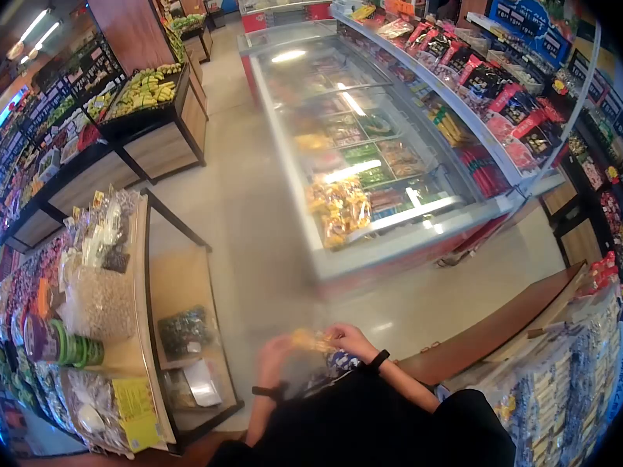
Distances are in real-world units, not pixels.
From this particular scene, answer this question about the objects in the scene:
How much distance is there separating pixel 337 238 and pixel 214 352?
105.2 cm

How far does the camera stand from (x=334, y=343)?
1.825ft

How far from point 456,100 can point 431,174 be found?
409 mm

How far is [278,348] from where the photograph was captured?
1.812 ft

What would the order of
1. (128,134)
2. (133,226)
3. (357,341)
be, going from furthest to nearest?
(128,134) > (133,226) > (357,341)

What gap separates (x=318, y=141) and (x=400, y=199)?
0.522 meters

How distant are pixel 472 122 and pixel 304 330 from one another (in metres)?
0.954

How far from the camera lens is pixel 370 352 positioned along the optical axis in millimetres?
487

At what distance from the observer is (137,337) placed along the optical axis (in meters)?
0.658

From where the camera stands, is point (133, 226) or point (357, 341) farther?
point (133, 226)

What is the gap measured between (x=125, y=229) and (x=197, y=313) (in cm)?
73.3

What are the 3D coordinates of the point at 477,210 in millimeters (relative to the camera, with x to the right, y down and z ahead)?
(711, -99, 842)

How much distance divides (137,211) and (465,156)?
4.876ft

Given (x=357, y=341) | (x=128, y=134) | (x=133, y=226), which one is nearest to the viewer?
(x=357, y=341)

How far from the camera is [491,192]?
80.1 cm

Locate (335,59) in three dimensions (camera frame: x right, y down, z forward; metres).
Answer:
(0.227, -1.501, 1.660)

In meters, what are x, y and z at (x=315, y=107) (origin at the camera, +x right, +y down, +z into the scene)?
(0.032, -0.785, 1.339)

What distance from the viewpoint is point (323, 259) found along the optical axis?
811mm

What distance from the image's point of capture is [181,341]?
1.209m

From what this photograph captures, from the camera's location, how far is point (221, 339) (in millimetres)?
1316

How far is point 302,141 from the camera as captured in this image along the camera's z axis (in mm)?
1207

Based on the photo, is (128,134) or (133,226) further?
(128,134)
